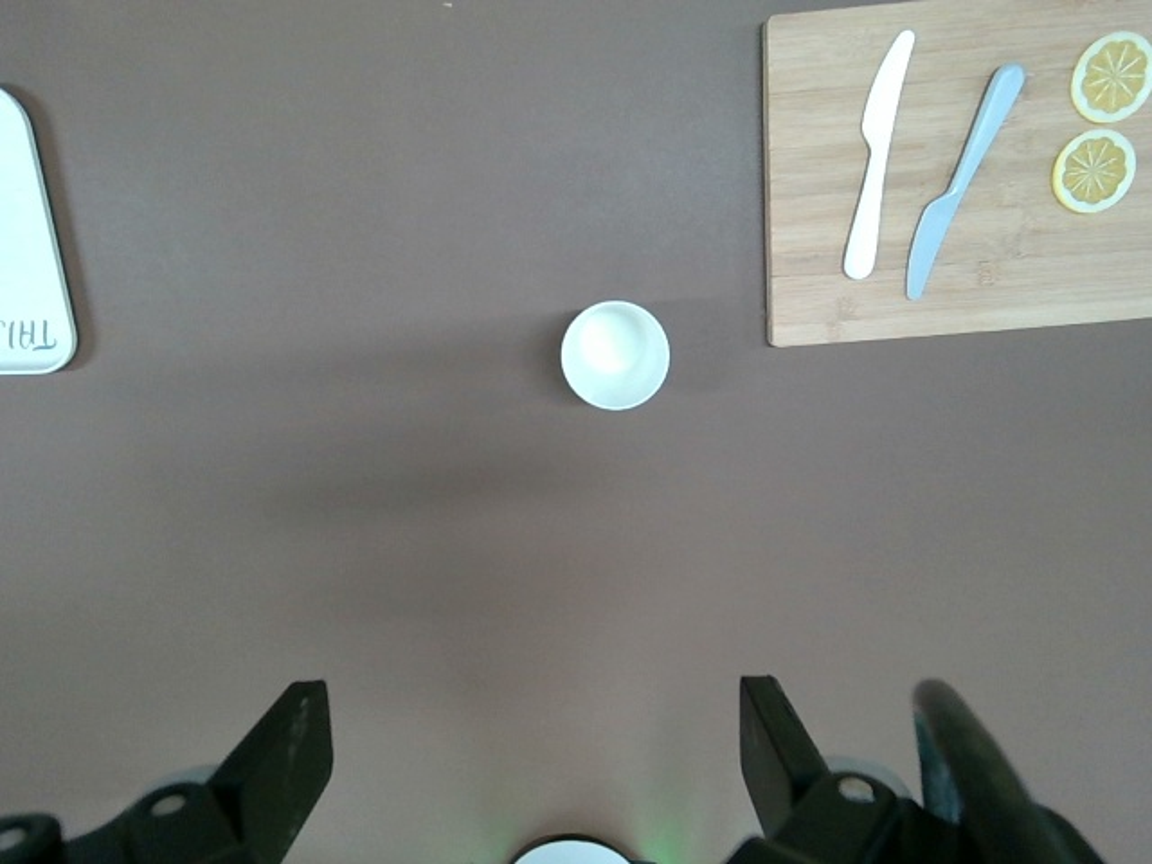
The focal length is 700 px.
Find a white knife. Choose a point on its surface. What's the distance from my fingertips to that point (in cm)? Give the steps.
Where the fingertips would meet: pixel (533, 688), depth: about 16.4 cm
White knife: pixel (882, 103), depth: about 50.4 cm
Ahead = object depth - fingertip depth = 50.4 - 16.4 = 34.0 cm
Right of the fingertips: about 23.2 cm
Down from the fingertips: about -30.2 cm
Straight-line distance = sqrt(ahead^2 + right^2 + down^2) = sqrt(34.0^2 + 23.2^2 + (-30.2)^2) = 51.1 cm
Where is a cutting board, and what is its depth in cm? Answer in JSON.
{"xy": [1021, 261], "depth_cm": 53.2}
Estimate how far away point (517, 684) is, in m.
0.648
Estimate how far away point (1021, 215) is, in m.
0.523
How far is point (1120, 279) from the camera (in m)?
0.536
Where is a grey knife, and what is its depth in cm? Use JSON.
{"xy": [1005, 85], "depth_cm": 49.8}
